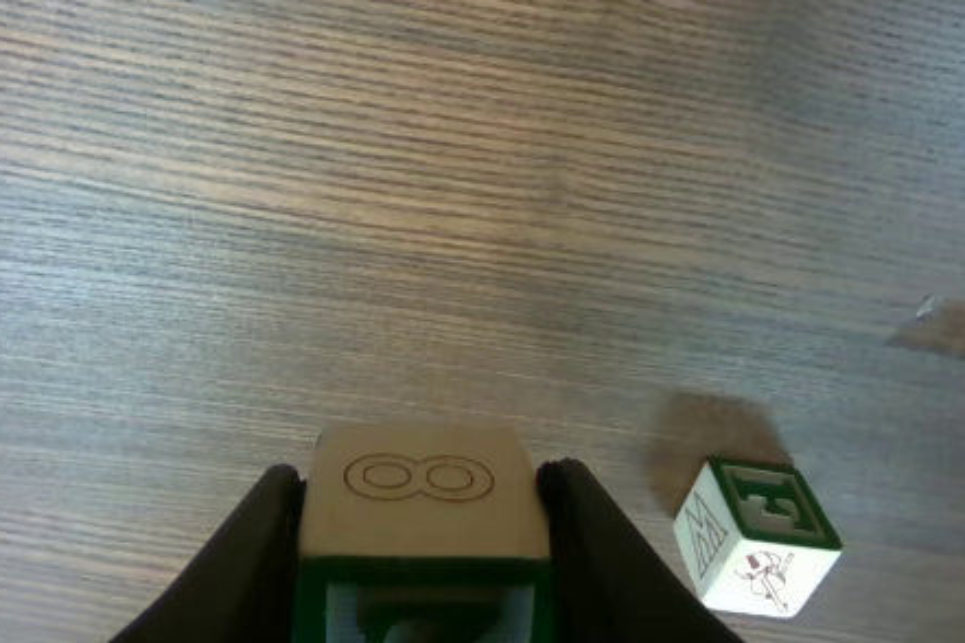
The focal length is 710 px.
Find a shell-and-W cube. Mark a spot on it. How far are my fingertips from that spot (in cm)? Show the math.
Where the fingertips would meet: at (422, 503), depth ~ 9.5 cm
Shell-and-W cube: at (760, 543), depth ~ 18.6 cm
Forward = object depth - fingertip depth = 18.6 - 9.5 = 9.1 cm
Right of the fingertips ~ 8.8 cm
Down from the fingertips ~ 4.3 cm
Straight-line distance = sqrt(forward**2 + right**2 + down**2) = sqrt(9.1**2 + 8.8**2 + 4.3**2) = 13.4 cm
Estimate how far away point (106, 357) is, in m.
0.195
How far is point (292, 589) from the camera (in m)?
0.082
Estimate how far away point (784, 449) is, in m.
0.208
